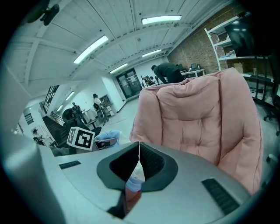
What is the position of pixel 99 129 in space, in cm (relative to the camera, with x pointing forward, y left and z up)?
(139.5, 95.6, -45.4)

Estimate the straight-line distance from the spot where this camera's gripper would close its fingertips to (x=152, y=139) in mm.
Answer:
299

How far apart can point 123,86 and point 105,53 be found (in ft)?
8.875

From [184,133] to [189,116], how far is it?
0.104 m

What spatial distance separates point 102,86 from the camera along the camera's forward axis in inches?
130.67

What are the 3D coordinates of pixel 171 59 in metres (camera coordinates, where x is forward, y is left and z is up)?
(4.099, -2.394, 3.977)

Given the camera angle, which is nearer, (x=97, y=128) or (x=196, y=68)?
(x=97, y=128)

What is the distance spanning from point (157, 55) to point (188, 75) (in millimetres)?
2859

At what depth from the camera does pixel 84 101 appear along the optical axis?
11.599 feet

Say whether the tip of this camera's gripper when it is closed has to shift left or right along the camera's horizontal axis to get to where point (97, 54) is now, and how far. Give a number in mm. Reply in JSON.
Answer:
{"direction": "left", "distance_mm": 1536}

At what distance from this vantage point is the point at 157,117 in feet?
1.317

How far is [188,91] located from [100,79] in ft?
13.640

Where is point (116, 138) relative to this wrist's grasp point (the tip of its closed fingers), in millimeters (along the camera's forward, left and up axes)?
(184, 108, -80)

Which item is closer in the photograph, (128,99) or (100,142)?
(100,142)

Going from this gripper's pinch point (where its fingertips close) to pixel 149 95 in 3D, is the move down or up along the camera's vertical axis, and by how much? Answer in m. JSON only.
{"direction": "up", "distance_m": 0.155}

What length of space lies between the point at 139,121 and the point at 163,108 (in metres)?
0.169

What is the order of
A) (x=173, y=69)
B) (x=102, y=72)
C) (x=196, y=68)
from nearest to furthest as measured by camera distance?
1. (x=173, y=69)
2. (x=196, y=68)
3. (x=102, y=72)

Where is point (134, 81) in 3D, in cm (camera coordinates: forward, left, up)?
(468.1, 46.6, 212.2)

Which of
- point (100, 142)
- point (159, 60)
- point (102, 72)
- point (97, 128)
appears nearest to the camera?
point (100, 142)

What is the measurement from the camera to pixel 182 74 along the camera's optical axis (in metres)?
2.882

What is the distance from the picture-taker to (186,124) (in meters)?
0.330

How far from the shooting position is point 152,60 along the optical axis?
4260 millimetres

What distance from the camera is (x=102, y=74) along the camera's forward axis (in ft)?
11.198

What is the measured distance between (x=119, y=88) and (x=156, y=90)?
4.855 m

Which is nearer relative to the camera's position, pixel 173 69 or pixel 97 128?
pixel 173 69

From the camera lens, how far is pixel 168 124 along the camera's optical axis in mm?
382

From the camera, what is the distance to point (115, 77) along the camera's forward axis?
465.7cm
